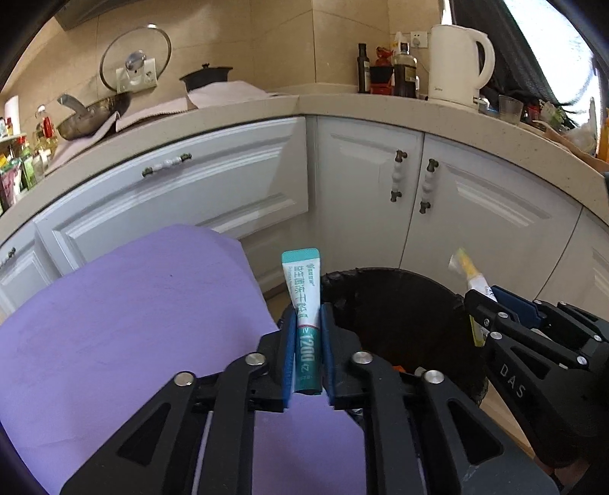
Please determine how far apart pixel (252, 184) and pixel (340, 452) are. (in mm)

The direct distance between pixel (252, 184) and pixel (340, 452) works out to 603 mm.

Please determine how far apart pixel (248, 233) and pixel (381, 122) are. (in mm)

The direct distance between pixel (248, 233) and pixel (381, 122) works out to 469 mm.

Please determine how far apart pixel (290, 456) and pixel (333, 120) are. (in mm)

The direct distance between pixel (290, 456) and pixel (333, 120) works out to 649 mm.

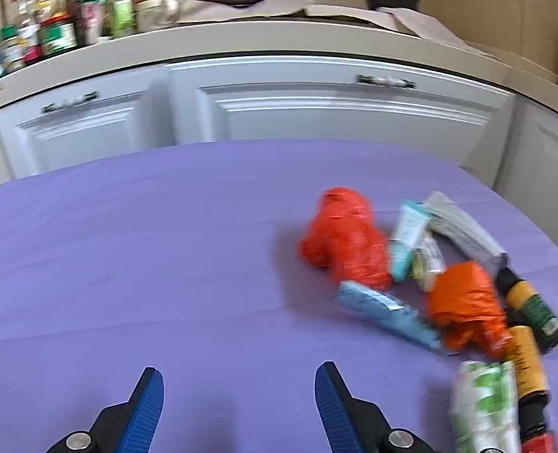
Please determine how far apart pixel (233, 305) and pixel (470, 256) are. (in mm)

The direct distance between pixel (233, 305) and pixel (470, 256) works out to 184 mm.

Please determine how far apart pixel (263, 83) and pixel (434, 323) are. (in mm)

The direct distance between pixel (263, 83) and pixel (434, 323) works out to 510 mm.

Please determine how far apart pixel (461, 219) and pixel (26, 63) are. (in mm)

The direct distance between pixel (461, 219) and pixel (26, 63) works out to 785 mm.

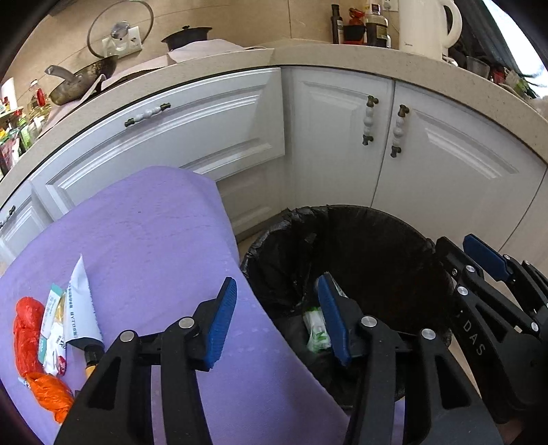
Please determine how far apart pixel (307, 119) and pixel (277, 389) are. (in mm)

The direct distance between pixel (307, 119) and pixel (277, 389) works out to 632 mm.

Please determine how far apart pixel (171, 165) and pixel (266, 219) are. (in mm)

The direct distance between pixel (171, 165) and pixel (266, 219) works out to 510 mm.

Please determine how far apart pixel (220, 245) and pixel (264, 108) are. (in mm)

The direct distance between pixel (220, 245) and pixel (264, 108) works out to 529 mm.

